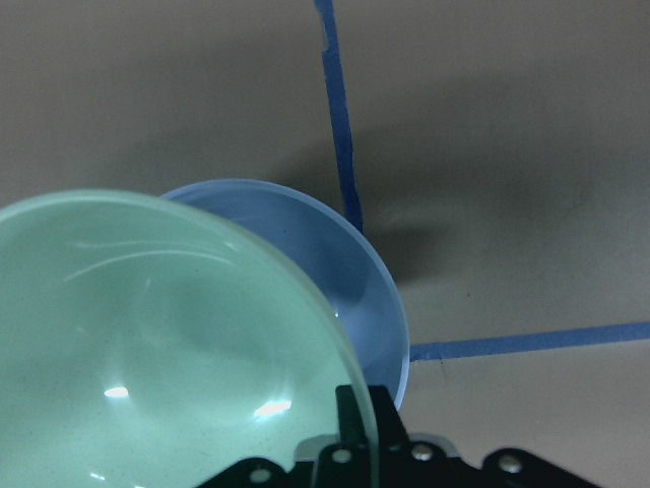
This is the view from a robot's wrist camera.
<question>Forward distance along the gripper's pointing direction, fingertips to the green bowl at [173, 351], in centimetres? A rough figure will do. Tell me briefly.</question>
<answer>4 cm.</answer>
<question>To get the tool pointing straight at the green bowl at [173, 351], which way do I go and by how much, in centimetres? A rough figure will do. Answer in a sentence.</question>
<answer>Adjust 8 cm left and 1 cm up.</answer>
